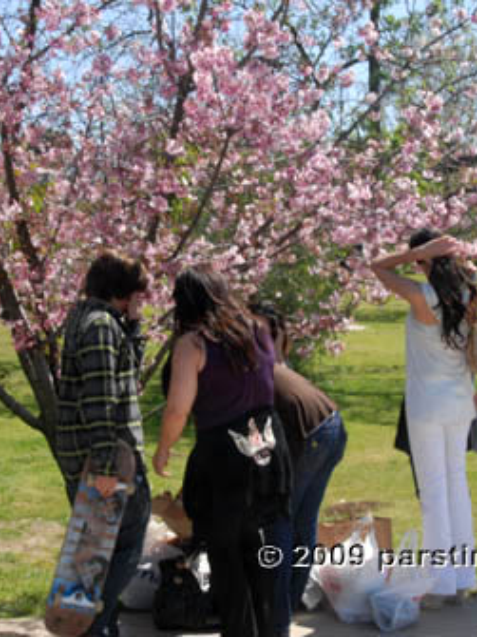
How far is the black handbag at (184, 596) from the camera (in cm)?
468.8
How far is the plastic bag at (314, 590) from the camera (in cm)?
504.5
